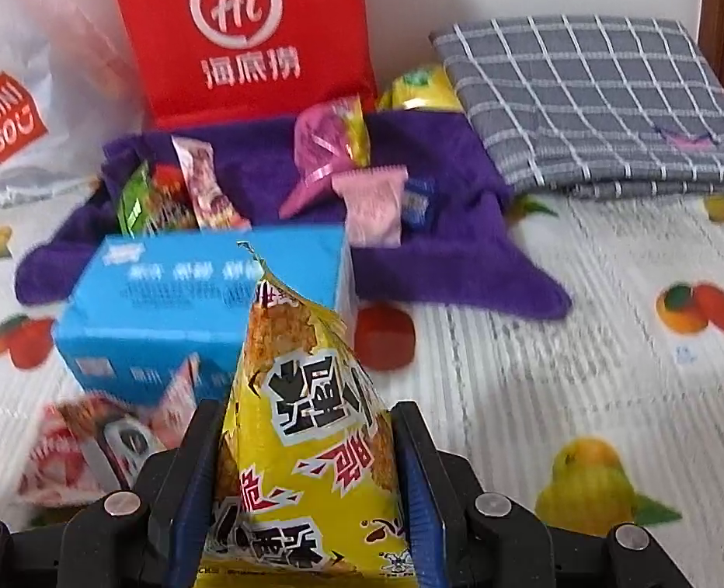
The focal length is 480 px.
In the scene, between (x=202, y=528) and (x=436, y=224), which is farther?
(x=436, y=224)

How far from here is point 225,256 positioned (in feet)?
0.802

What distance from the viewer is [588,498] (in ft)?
0.639

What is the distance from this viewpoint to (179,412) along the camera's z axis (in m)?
0.191

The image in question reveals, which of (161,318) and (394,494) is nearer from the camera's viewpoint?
(394,494)

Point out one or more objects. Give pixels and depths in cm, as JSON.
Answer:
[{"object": "yellow snack bag", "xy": [307, 447], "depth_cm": 8.7}]

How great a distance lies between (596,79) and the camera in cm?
42.4

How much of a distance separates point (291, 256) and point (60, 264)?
0.635ft

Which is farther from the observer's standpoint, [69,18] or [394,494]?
[69,18]

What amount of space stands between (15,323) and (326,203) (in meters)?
0.268

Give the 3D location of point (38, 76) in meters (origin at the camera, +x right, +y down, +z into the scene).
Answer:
(-0.308, -0.215, 0.352)

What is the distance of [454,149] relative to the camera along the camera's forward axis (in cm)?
39.1

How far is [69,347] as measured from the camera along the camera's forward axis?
0.220 meters

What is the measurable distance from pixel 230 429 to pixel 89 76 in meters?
0.458

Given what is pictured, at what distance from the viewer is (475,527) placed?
0.075m

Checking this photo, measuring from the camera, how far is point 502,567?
0.063 meters

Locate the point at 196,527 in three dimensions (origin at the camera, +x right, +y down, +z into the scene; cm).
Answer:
(-3.0, 4.4, 7.9)

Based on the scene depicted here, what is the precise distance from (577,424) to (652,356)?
7.5cm
